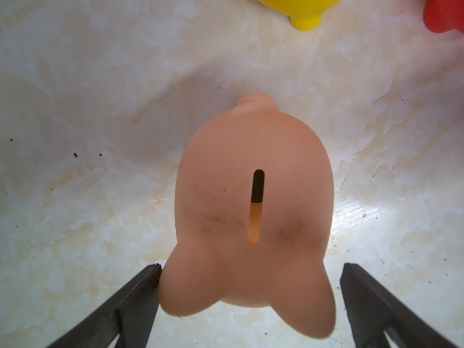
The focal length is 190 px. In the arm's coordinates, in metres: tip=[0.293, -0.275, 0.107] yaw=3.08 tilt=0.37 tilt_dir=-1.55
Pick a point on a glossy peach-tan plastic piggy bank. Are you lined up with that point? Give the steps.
Glossy peach-tan plastic piggy bank: pixel (226, 168)
Where the gripper would land: (253, 211)
Gap right in the image ~ -0.011 m
Gap up in the image ~ 0.050 m
Image right, in the arm's axes = (cos(yaw), sin(yaw)) = (cos(3.08), sin(3.08)) = (-0.998, 0.062)
Image up, in the arm's axes = (-sin(yaw), cos(yaw)) = (-0.062, -0.998)
Move = gap right * image right + gap up * image up = -0.011 * (-0.998, 0.062) + 0.050 * (-0.062, -0.998) = (0.008, -0.051) m
Target = tip + move = (0.293, -0.275) + (0.008, -0.051) = (0.301, -0.326) m
Length of the move = sqrt(0.008**2 + (-0.051)**2) = 0.052 m
Lined up (within 0.02 m)? 0.052 >= 0.02, so no
